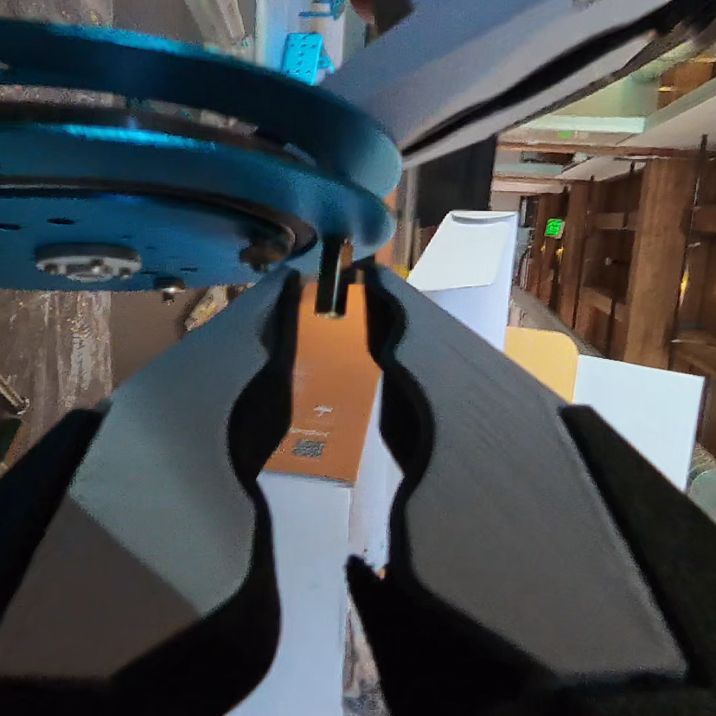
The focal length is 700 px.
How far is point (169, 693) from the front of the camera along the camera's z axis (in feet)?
0.219

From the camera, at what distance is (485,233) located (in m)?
0.783

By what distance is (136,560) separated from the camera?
7.3 centimetres

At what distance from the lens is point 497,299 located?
2.986 ft

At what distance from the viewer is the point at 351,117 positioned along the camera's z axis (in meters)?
0.104

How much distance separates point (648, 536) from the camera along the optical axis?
0.077 metres
